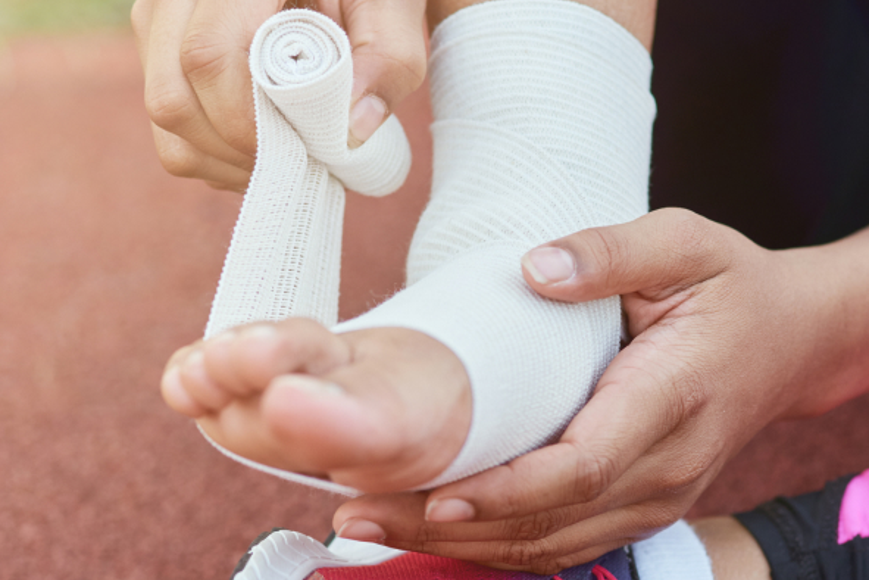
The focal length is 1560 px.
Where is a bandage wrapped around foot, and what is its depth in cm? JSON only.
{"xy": [483, 206], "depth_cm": 55.6}
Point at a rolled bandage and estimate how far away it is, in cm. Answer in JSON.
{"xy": [297, 187], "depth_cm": 54.1}
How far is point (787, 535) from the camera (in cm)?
60.3
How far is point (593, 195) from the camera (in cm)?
55.9
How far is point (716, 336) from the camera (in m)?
0.55
